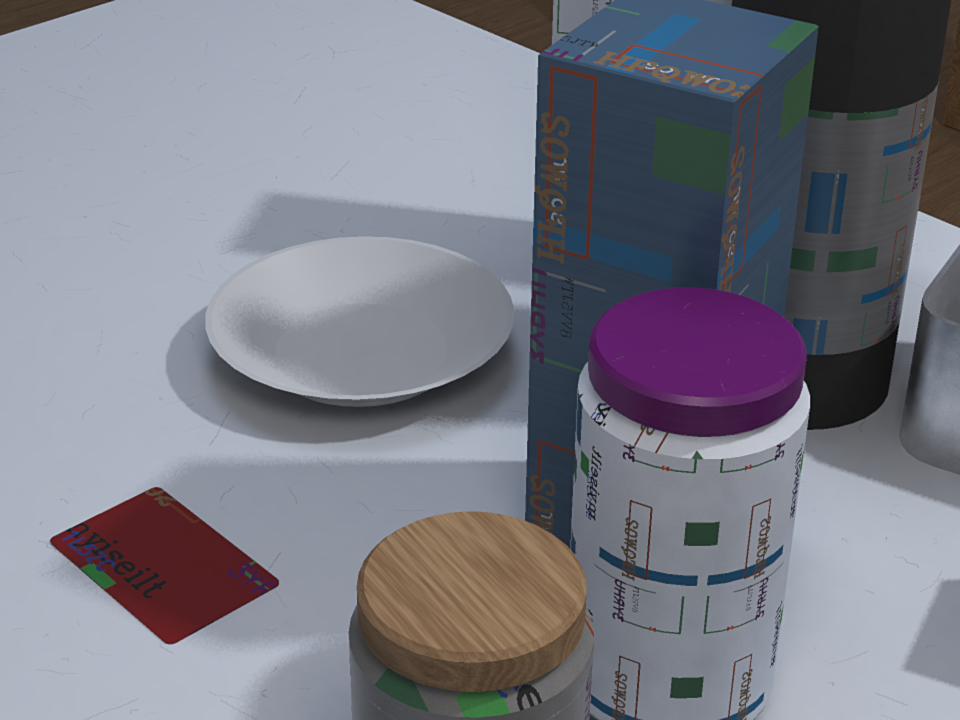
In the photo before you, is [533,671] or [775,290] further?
[775,290]

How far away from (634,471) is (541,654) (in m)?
0.089

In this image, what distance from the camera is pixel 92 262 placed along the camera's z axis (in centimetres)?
92.1

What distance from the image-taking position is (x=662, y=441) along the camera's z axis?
0.566m

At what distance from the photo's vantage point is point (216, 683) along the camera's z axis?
66.4 cm

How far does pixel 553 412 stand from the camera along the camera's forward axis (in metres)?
0.683

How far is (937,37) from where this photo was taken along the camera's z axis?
2.356ft

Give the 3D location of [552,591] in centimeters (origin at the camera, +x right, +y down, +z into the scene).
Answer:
(2.1, 6.7, 52.1)

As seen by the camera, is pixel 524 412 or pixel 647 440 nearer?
pixel 647 440

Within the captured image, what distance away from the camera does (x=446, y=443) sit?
2.596 ft

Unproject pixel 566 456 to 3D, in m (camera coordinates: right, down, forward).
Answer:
(0.033, 0.037, 0.691)

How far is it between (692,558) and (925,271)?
0.387 m

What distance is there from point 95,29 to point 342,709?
0.654m

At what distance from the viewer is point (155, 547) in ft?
2.389

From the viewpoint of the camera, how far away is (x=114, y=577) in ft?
2.337

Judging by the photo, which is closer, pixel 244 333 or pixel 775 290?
pixel 775 290

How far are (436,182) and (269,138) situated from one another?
4.38 inches
